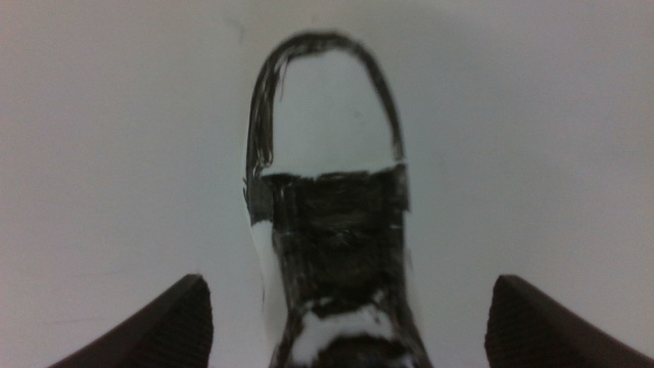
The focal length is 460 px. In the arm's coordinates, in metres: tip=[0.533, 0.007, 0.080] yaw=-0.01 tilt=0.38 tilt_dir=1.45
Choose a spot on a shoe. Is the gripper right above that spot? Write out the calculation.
Shoe: at (327, 175)
Where the gripper would land: (352, 305)
Error right in the image ≈ -0.006 m
Error up in the image ≈ 0.034 m
Image right, in the arm's axes = (cos(yaw), sin(yaw)) = (cos(-0.01), sin(-0.01)) = (1.000, -0.010)
Image up, in the arm's axes = (-sin(yaw), cos(yaw)) = (0.010, 1.000)
Move = error right * image right + error up * image up = -0.006 * (1.000, -0.010) + 0.034 * (0.010, 1.000) = (-0.006, 0.034) m
Target = tip + move = (0.533, 0.007) + (-0.006, 0.034) = (0.527, 0.041) m
Distance to move = sqrt((-0.006)^2 + 0.034^2) = 0.035 m
Lined up (within 0.02 m)? 0.035 >= 0.02, so no
